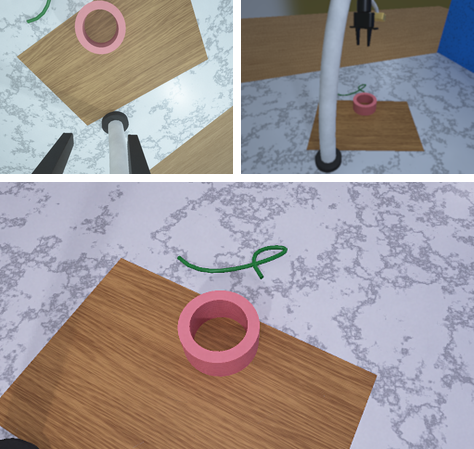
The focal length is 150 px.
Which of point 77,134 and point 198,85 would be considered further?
point 77,134

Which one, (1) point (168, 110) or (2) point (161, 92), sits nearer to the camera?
(2) point (161, 92)

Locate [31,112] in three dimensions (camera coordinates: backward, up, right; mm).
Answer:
(-454, -78, -260)

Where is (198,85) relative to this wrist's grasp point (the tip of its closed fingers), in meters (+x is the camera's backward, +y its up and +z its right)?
(-0.366, 0.042, 0.268)

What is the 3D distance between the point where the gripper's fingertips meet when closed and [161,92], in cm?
39.7

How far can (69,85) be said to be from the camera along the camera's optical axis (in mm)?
422

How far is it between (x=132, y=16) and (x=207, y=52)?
0.237m

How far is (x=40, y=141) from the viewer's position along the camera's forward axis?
516 millimetres

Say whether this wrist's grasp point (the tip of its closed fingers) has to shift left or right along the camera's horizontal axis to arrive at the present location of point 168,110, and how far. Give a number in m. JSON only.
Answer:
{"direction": "right", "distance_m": 0.188}

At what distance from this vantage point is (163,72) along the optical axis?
0.430 metres

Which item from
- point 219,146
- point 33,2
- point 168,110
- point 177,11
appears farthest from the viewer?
point 219,146

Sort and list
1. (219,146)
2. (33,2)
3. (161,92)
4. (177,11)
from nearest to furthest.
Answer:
(33,2)
(177,11)
(161,92)
(219,146)

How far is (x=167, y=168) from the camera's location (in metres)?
1.819

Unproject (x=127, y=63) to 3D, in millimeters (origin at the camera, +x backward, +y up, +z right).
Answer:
(-406, 64, 31)

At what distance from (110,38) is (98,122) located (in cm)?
27.9

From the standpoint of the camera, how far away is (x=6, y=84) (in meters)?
0.402

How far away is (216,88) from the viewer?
18.85 inches

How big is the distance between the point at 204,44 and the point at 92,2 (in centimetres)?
31.2

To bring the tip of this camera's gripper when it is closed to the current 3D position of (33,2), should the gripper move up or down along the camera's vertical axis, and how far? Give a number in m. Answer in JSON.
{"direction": "up", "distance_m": 0.218}

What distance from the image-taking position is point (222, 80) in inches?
18.32

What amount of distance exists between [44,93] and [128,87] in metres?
0.246

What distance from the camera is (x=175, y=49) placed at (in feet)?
1.312

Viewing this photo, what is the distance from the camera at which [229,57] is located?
1.406 feet

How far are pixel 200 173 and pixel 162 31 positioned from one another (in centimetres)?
224.6

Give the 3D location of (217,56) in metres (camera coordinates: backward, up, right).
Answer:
(-0.422, 0.089, 0.287)

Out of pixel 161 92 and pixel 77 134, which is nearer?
pixel 161 92

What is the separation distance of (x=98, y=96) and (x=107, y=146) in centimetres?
22.9
